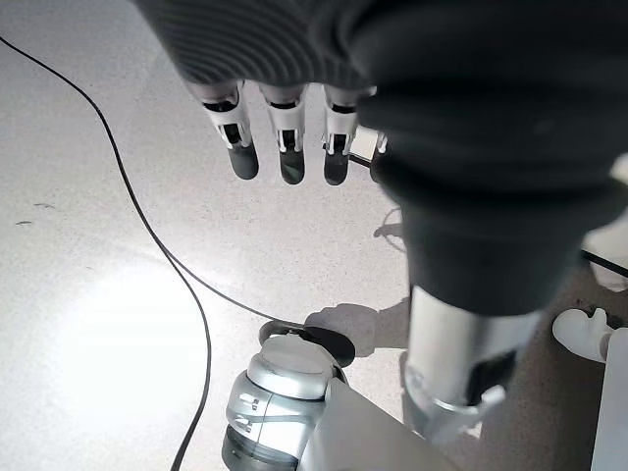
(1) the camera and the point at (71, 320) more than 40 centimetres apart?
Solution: yes
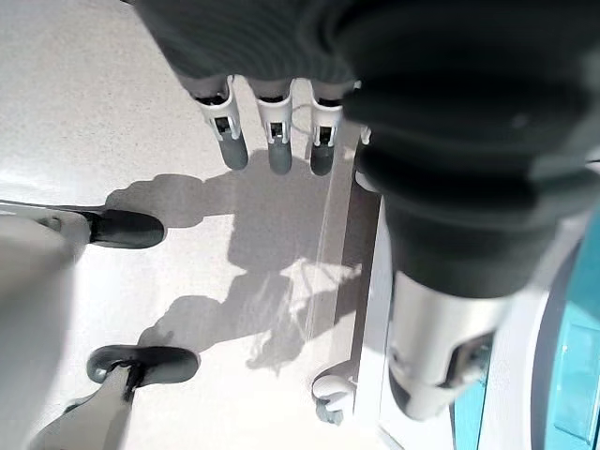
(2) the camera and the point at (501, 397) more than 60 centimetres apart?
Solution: no
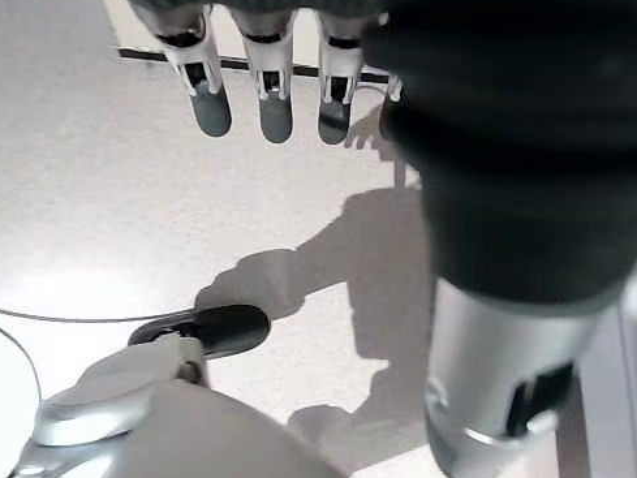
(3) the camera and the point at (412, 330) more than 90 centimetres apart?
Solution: no
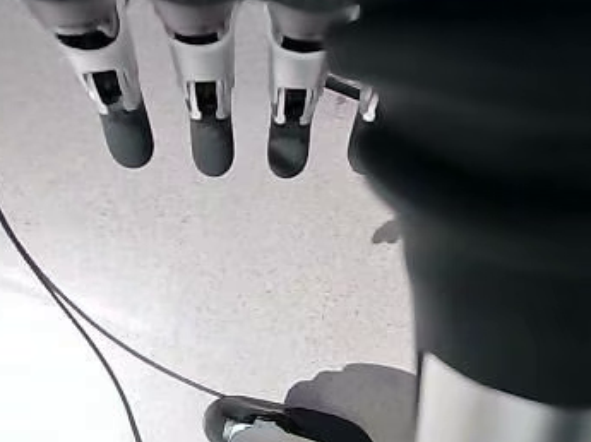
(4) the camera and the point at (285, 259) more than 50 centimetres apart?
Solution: yes
